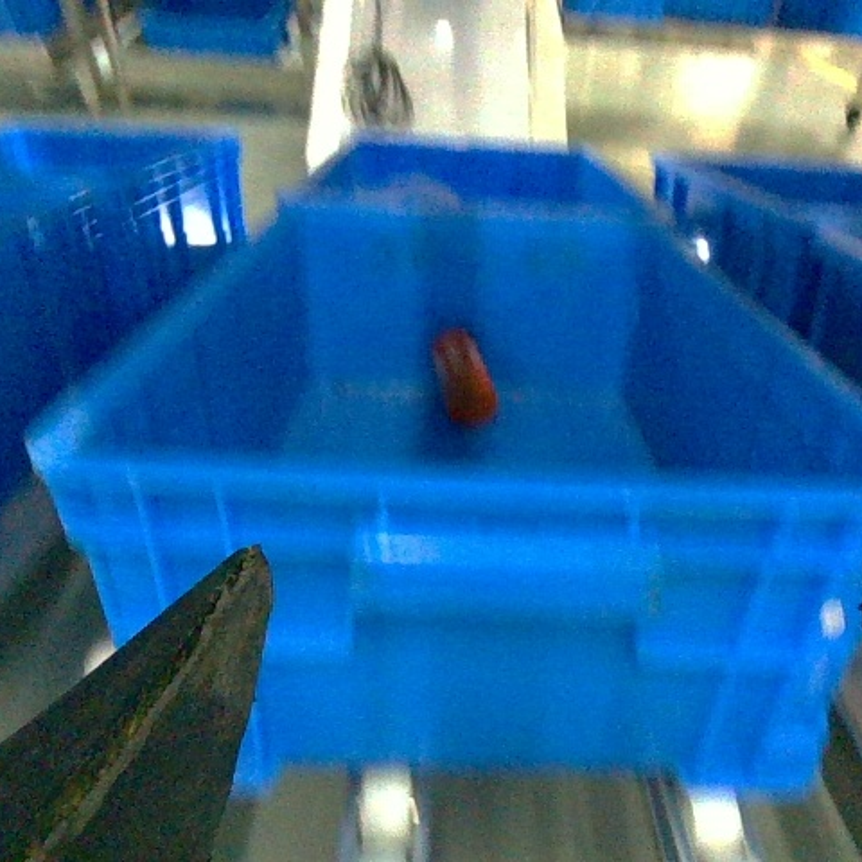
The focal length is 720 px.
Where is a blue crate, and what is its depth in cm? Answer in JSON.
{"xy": [609, 579], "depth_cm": 24.3}
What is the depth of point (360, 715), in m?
0.29
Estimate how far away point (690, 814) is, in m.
0.32
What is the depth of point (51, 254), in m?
0.55
